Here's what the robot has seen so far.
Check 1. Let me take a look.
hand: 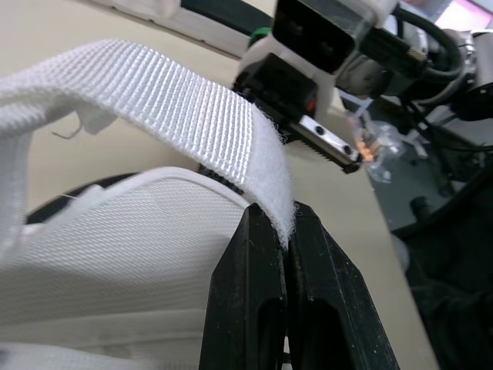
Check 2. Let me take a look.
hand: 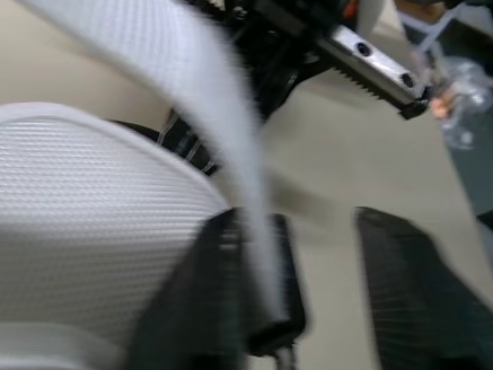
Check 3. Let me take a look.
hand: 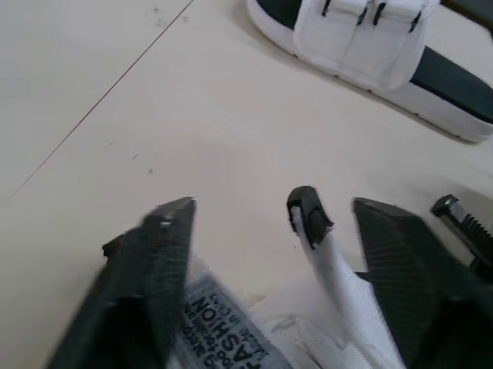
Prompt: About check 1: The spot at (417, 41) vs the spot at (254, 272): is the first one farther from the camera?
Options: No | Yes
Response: Yes

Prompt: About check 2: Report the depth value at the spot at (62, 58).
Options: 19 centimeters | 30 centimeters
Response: 19 centimeters

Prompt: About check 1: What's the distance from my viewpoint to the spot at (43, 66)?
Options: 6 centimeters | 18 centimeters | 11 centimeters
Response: 6 centimeters

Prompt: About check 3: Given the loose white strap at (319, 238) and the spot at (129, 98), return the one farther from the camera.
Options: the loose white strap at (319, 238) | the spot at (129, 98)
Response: the spot at (129, 98)

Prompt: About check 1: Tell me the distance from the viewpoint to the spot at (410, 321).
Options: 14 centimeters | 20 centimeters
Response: 20 centimeters

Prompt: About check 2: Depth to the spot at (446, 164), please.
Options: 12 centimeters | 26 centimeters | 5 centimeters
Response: 26 centimeters

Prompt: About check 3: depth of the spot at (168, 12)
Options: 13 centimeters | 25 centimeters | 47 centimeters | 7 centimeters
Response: 25 centimeters

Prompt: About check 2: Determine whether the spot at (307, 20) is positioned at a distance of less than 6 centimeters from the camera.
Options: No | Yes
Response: No

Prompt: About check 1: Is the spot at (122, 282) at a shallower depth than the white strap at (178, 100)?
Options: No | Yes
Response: No

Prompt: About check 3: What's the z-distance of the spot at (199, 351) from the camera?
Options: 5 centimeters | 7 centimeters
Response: 7 centimeters

